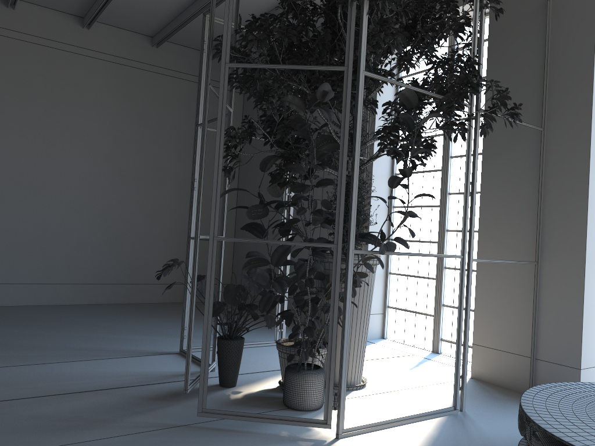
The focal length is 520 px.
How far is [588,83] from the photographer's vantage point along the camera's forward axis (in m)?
4.11

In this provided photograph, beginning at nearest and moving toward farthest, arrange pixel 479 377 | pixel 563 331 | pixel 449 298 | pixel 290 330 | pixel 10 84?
pixel 563 331
pixel 479 377
pixel 449 298
pixel 290 330
pixel 10 84

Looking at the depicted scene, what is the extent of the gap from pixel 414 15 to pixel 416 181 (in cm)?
238

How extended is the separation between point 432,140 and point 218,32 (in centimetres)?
481

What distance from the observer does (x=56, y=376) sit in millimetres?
4026

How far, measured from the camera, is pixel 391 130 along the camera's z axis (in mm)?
3989

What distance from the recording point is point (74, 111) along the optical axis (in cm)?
772

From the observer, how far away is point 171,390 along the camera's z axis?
12.7 feet

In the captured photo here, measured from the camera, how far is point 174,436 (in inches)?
118

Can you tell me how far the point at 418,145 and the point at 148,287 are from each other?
19.1 feet

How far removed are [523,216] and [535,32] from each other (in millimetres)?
1621

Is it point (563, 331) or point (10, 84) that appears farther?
point (10, 84)

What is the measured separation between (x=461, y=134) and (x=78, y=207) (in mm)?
6096

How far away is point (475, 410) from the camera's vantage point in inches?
151

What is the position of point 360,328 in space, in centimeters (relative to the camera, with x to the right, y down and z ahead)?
(51, 86, 420)

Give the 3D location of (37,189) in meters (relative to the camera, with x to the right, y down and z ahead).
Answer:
(-3.76, -0.48, 7.44)

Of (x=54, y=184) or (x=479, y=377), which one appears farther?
(x=54, y=184)

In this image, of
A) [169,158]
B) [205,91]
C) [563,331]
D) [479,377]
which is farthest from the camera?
[169,158]

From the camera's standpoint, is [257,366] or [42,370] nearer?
[42,370]

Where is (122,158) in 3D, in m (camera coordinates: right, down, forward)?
(-2.76, -1.01, 8.13)

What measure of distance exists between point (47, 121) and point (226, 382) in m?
5.41

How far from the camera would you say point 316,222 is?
412 cm

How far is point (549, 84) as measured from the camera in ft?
14.4
